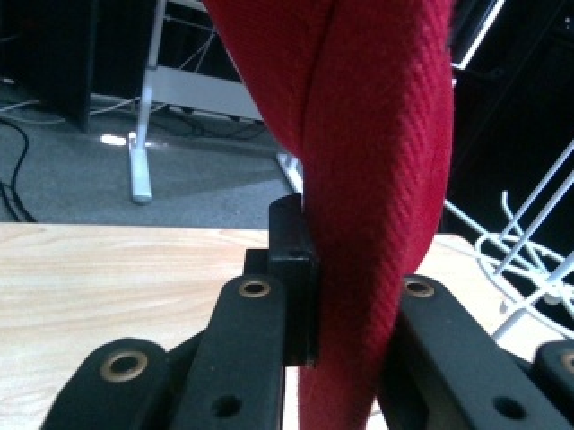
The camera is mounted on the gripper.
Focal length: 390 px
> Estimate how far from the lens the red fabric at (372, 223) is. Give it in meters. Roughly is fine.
approx. 0.07 m
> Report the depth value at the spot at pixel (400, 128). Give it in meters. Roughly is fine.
approx. 0.06 m
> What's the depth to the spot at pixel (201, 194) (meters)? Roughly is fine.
approx. 1.54 m
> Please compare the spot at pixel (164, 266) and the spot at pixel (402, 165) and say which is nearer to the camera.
the spot at pixel (402, 165)
